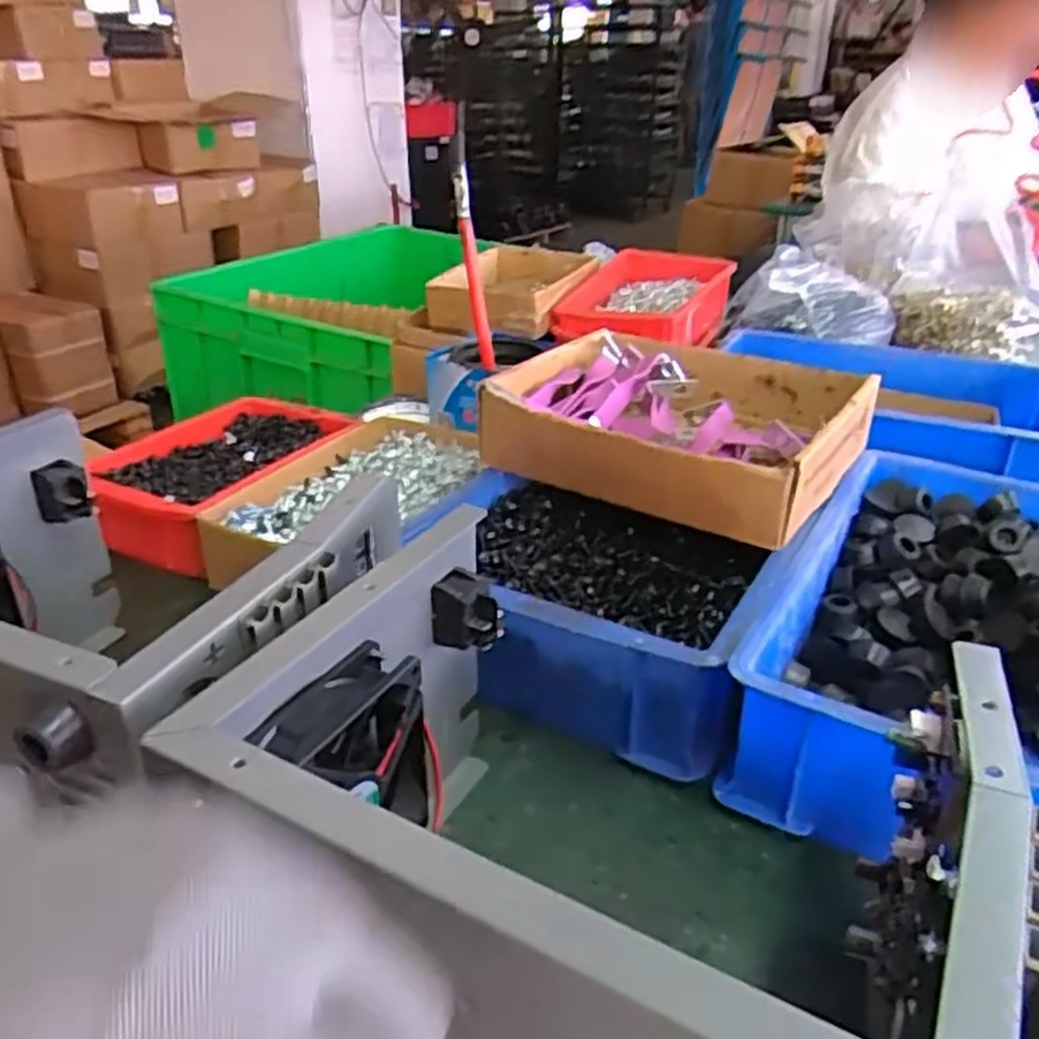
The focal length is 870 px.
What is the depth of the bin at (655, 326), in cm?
93.6
